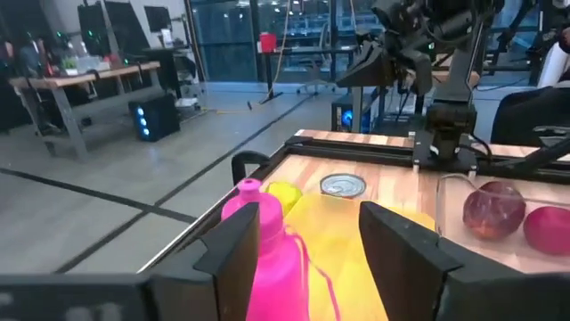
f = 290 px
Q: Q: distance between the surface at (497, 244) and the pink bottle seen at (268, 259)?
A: Approx. 14.8 in
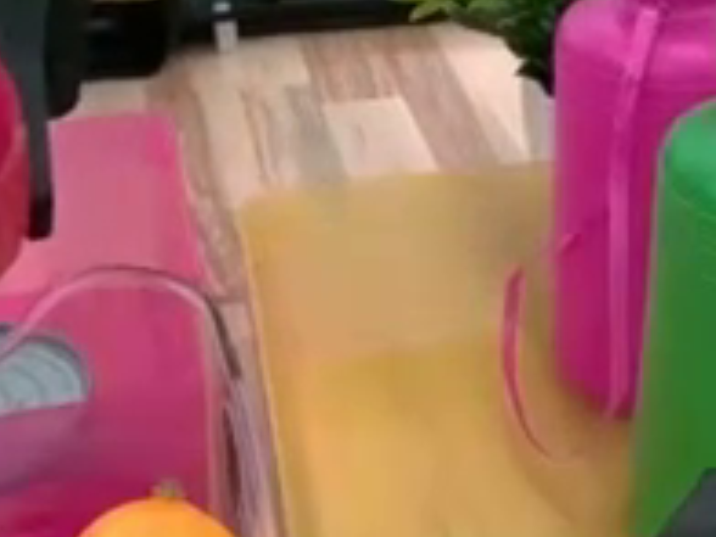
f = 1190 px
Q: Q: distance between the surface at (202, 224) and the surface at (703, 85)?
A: Approx. 10.4 in
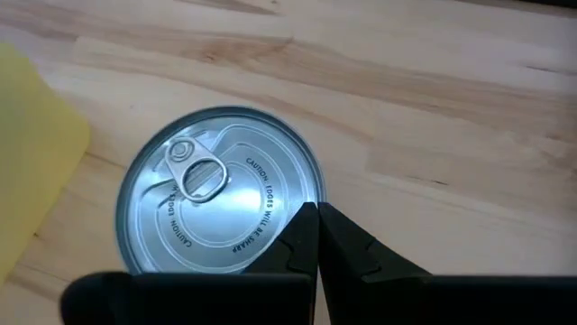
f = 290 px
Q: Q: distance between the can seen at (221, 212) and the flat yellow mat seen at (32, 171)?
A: Approx. 3.9 in
